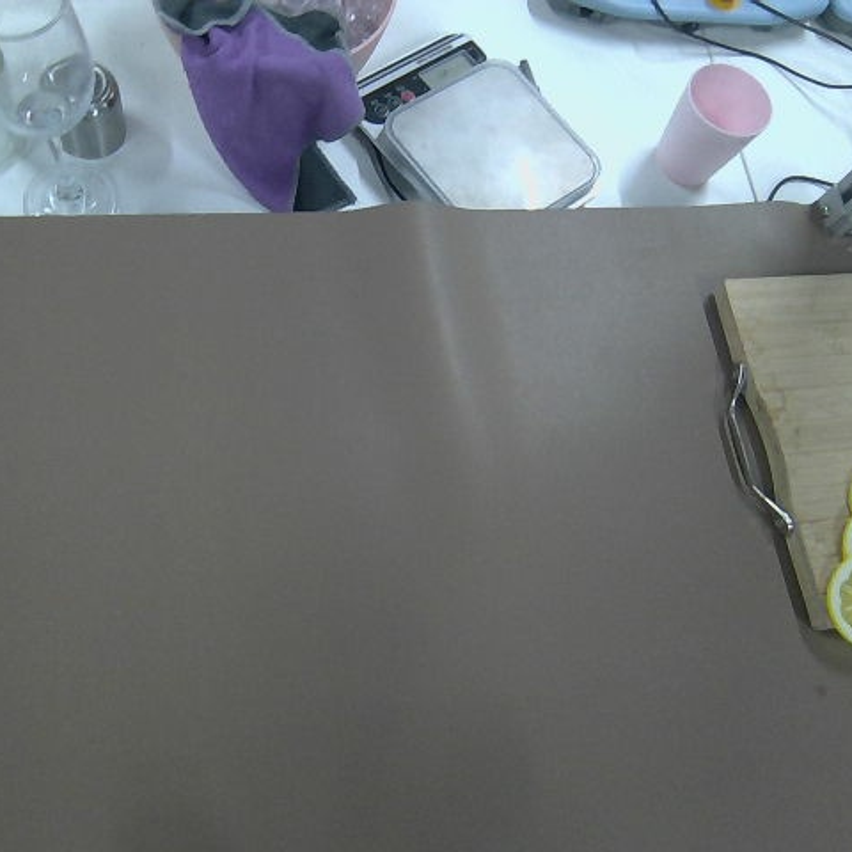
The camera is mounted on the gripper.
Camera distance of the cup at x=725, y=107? 0.712 meters
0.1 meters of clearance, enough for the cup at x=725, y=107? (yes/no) yes
